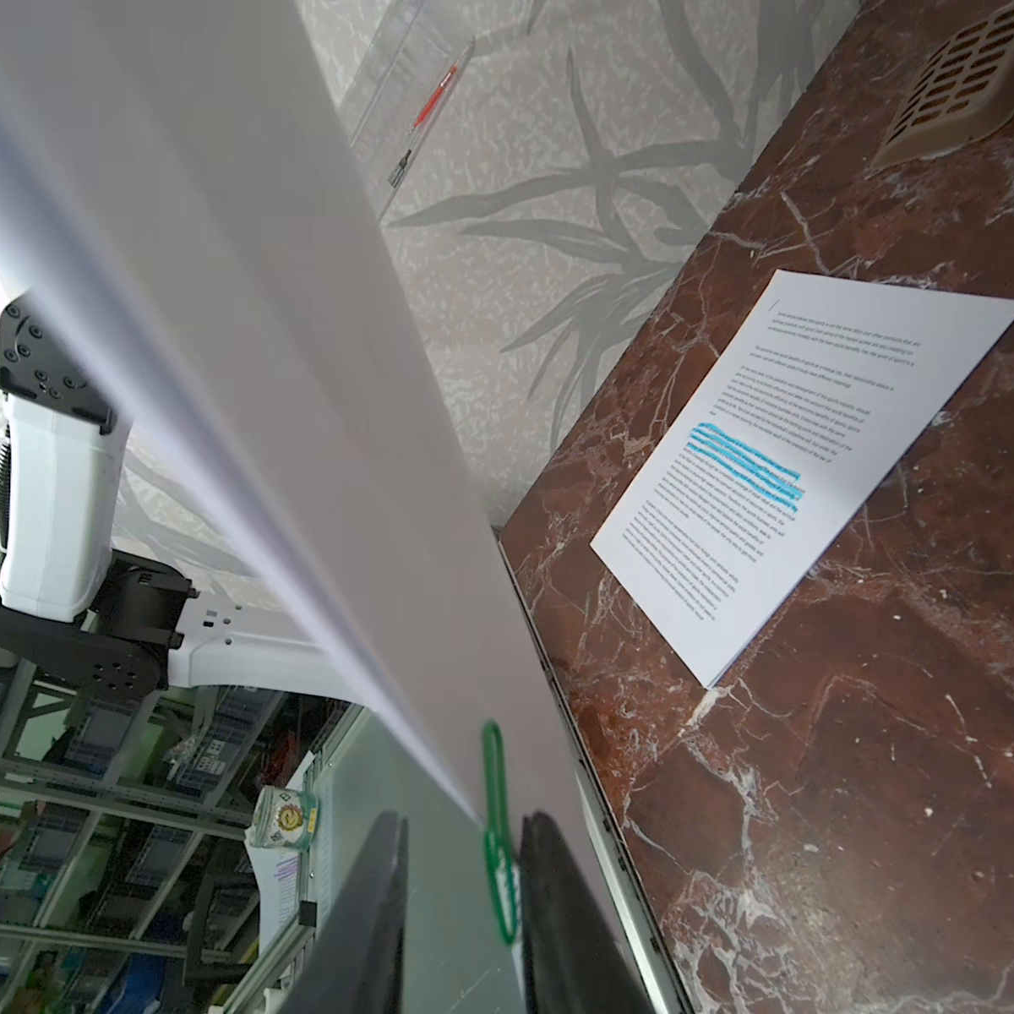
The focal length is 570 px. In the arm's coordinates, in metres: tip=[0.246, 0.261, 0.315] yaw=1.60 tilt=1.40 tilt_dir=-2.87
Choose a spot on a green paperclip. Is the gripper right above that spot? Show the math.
Green paperclip: at (497, 807)
Going straight down, the gripper lands: right of the picture
Gap right in the picture ≈ 0.011 m (as if seen from straight overhead; perspective puts the point's pixel left of the landing spot)
Gap up in the picture ≈ 0.001 m
Picture right, in the arm's axes = (cos(yaw), sin(yaw)) = (cos(1.60), sin(1.60)) = (-0.029, 1.000)
Picture up, in the arm's axes = (-sin(yaw), cos(yaw)) = (-1.000, -0.029)
Move = gap right × picture right + gap up × picture up = 0.011 × (-0.029, 1.000) + 0.001 × (-1.000, -0.029) = (-0.001, 0.011) m
Target = tip + move = (0.246, 0.261) + (-0.001, 0.011) = (0.245, 0.272) m
Length of the move = √((-0.001)² + 0.011²) = 0.011 m
Lined up (within 0.02 m)? 0.011 < 0.02, so yes
